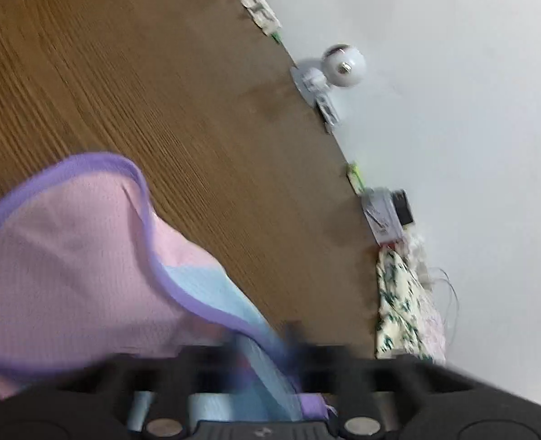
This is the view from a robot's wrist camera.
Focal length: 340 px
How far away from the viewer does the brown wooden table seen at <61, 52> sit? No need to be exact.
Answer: About 16 cm.
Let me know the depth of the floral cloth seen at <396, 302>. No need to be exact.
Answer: About 57 cm.
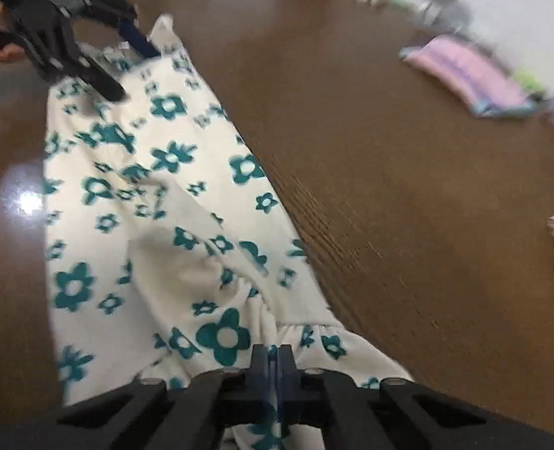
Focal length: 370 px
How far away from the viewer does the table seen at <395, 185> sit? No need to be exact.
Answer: About 29 cm.
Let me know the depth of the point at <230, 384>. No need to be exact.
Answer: About 9 cm.
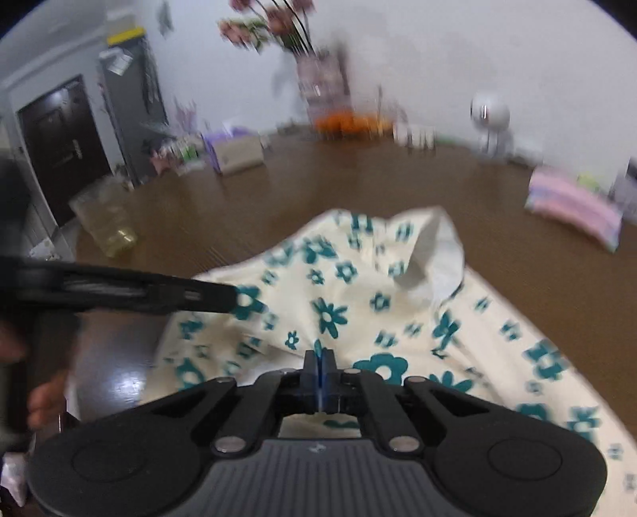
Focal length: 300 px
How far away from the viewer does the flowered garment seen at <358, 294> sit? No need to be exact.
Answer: About 20 cm.
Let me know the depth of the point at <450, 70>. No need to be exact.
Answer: About 49 cm.
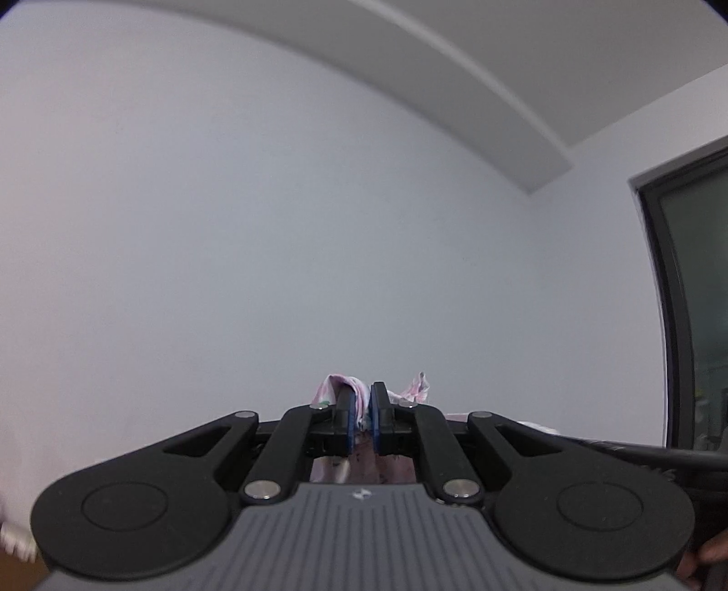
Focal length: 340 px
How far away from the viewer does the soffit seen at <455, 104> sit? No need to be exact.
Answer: About 120 cm.
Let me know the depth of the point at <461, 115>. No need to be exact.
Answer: About 124 cm.
